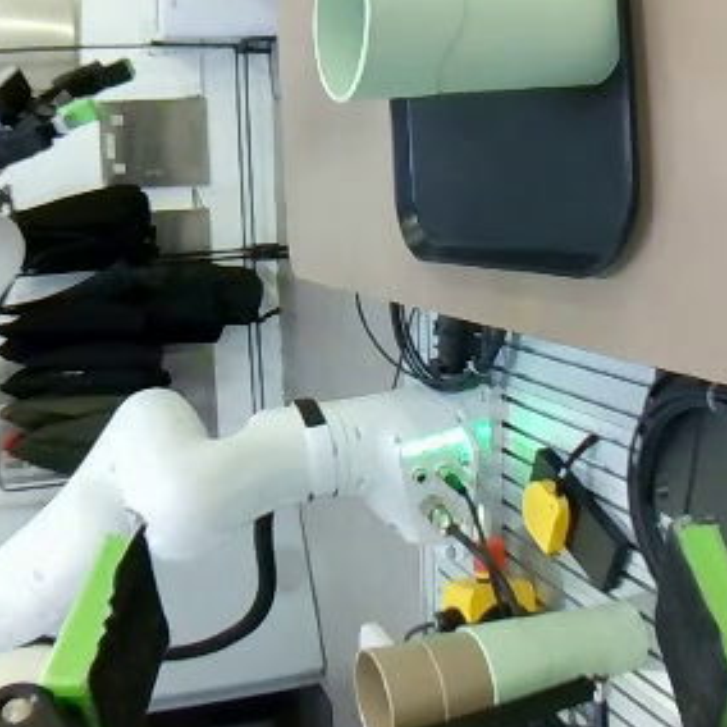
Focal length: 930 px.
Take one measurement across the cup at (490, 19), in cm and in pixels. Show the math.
Physical size ≈ 16.9 cm
Opposite edges: (316, 19), (618, 19)
Apparent size = 618 - 316 = 302 px
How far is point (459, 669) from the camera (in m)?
0.687
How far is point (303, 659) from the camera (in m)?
4.699
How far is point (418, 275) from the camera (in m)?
0.806
